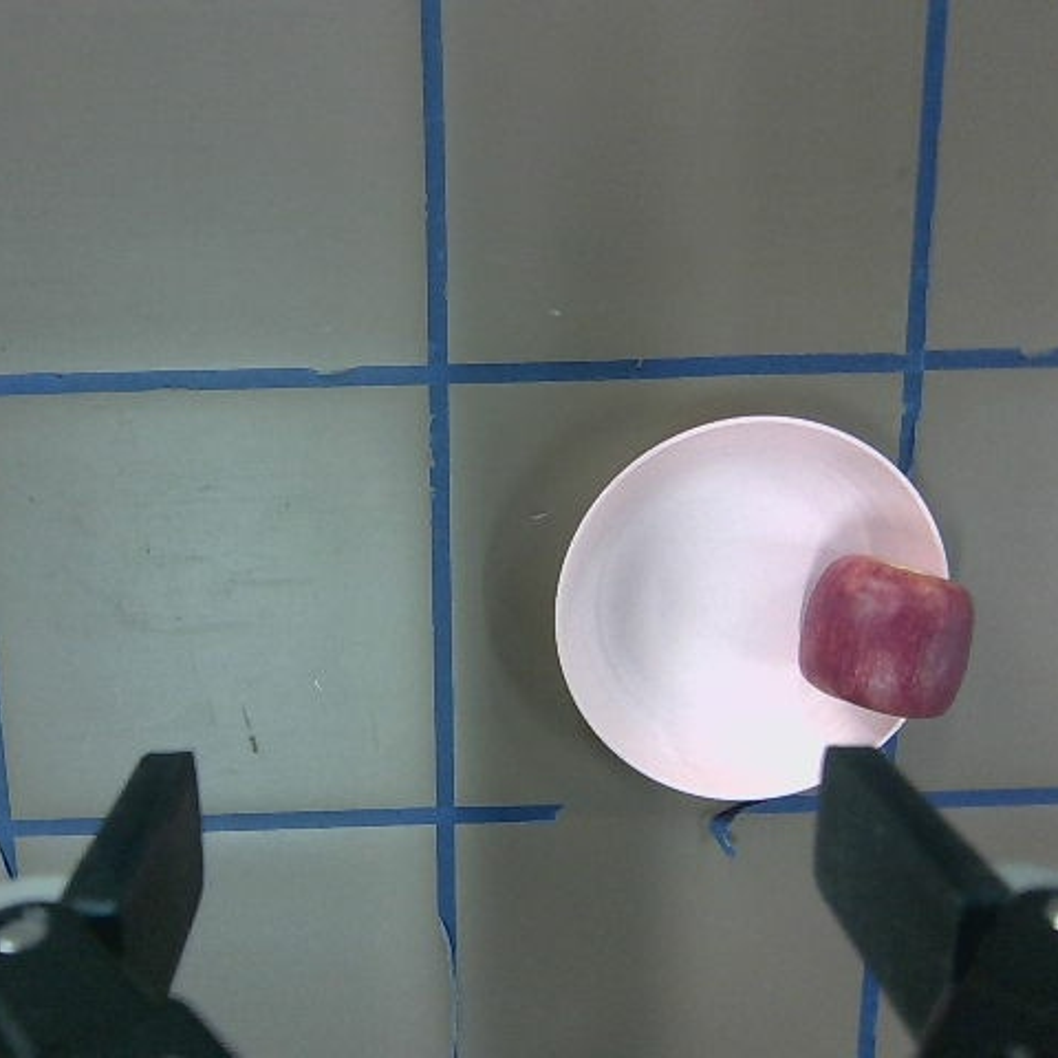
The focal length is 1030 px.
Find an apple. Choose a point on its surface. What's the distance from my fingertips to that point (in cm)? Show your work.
Where the fingertips would meet: pixel (506, 775), depth ≈ 15.9 cm
Apple: pixel (887, 629), depth ≈ 47.0 cm
Forward = object depth − fingertip depth = 47.0 − 15.9 = 31.1 cm
Right of the fingertips ≈ 19.6 cm
Down from the fingertips ≈ 0.9 cm
Straight-line distance = √(forward² + right² + down²) = √(31.1² + 19.6² + 0.9²) = 36.8 cm
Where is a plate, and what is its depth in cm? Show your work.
Location: (695, 560)
Edges: (688, 792), (799, 419)
Apparent span = √((799 − 688)² + (792 − 419)²) = 389 px
Actual span ≈ 19.9 cm
Depth = focal length × actual span / apparent span = 1030 × 19.9 / 389 = 52.7 cm
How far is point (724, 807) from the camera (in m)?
0.564
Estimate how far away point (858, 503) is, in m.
0.522
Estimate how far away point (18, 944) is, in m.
0.096
